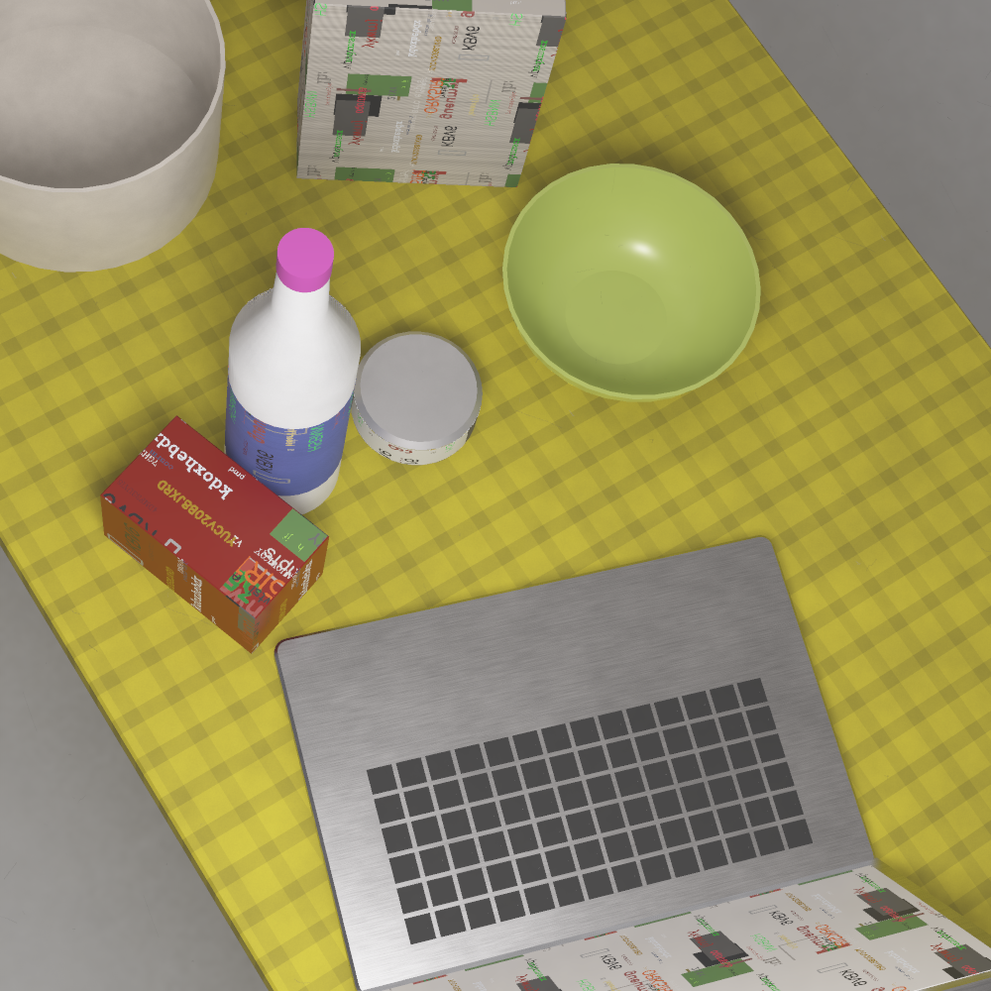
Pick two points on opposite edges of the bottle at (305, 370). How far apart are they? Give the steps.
Physical span ≈ 7.3 cm
Edge pixels: (229, 357), (355, 379)
Span in pixels = sqrt((355 - 229)^2 + (379 - 357)^2) = 128 px
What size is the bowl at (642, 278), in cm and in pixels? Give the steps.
Physical span ≈ 16.9 cm
Edge pixels: (514, 321), (748, 243)
Span in pixels = sqrt((748 - 514)^2 + (321 - 243)^2) = 247 px
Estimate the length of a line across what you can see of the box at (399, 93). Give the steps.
Physical span ≈ 15.9 cm
Edge pixels: (298, 93), (543, 93)
Span in pixels = 543 - 298 = 245 px
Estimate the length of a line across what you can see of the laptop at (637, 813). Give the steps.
Physical span ≈ 33.9 cm
Edge pixels: (329, 882), (846, 768)
Span in pixels = sqrt((846 - 329)^2 + (882 - 768)^2) = 529 px
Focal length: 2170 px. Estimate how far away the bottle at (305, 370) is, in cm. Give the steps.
Depth = focal length * physical span / span in pixels = 2170 * 7.3 / 128 = 123.8 cm
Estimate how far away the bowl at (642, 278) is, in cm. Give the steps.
Depth = focal length * physical span / span in pixels = 2170 * 16.9 / 247 = 148.5 cm
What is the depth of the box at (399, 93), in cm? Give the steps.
Depth = focal length * physical span / span in pixels = 2170 * 15.9 / 245 = 140.8 cm
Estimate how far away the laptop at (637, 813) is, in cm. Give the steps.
Depth = focal length * physical span / span in pixels = 2170 * 33.9 / 529 = 139.1 cm
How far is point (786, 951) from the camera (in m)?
1.245
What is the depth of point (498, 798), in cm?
135.1
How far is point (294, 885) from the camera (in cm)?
132.7
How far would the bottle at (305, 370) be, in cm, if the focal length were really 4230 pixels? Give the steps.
Depth = focal length * physical span / span in pixels = 4230 * 7.3 / 128 = 241.2 cm
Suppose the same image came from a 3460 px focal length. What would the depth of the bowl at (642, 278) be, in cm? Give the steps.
Depth = focal length * physical span / span in pixels = 3460 * 16.9 / 247 = 236.7 cm
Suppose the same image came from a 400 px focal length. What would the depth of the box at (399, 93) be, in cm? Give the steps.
Depth = focal length * physical span / span in pixels = 400 * 15.9 / 245 = 26.0 cm
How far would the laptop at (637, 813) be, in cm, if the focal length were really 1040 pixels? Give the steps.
Depth = focal length * physical span / span in pixels = 1040 * 33.9 / 529 = 66.6 cm
